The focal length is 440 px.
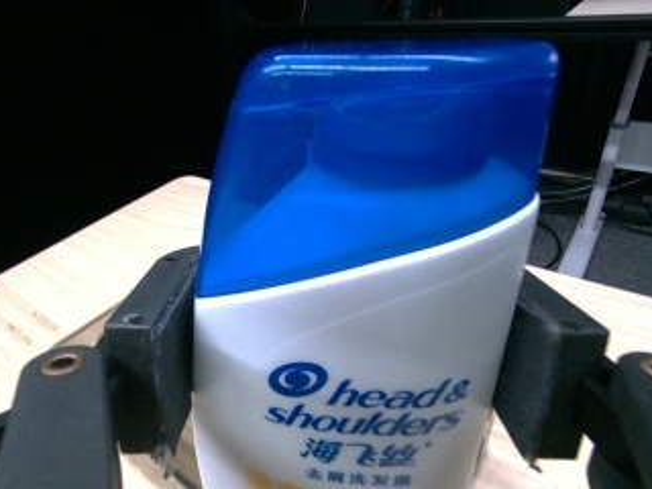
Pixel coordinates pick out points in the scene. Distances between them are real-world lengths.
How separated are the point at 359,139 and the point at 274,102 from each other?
13 millimetres

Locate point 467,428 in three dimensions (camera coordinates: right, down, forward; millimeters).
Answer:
(25, 33, 82)

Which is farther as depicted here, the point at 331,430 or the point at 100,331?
the point at 100,331

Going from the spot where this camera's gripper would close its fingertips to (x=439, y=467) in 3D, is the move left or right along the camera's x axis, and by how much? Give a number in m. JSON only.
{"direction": "right", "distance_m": 0.021}

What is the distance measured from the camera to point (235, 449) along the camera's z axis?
8.1 centimetres

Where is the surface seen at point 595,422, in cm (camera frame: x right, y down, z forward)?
(4.0, 2.7, 6.9)

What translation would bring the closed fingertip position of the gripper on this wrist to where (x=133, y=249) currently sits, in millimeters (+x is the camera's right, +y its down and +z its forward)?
(-237, 0, 416)

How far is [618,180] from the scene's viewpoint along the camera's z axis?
1.74m

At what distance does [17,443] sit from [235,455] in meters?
0.04

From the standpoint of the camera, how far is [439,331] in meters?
0.07

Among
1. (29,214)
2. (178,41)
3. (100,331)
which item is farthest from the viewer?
(178,41)

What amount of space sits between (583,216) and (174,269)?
175.5 cm

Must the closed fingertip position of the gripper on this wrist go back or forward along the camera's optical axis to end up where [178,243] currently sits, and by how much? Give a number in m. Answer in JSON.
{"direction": "forward", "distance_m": 0.419}

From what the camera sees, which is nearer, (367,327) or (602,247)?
(367,327)

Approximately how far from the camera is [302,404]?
73 mm

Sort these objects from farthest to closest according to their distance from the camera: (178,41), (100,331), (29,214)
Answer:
(178,41)
(29,214)
(100,331)

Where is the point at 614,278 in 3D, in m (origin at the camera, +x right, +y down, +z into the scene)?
(0.877, 0.103, 1.425)

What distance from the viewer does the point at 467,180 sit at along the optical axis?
64 mm

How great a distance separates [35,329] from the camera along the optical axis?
422 mm

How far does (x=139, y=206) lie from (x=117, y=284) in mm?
183

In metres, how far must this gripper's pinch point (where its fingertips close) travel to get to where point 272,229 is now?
0.05

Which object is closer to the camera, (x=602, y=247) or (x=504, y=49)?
(x=504, y=49)

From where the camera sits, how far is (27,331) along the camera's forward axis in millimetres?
421

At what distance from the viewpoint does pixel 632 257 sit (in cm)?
150.0

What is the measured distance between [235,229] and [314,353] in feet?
0.08

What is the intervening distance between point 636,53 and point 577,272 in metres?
0.63

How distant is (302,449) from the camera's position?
3.02 inches
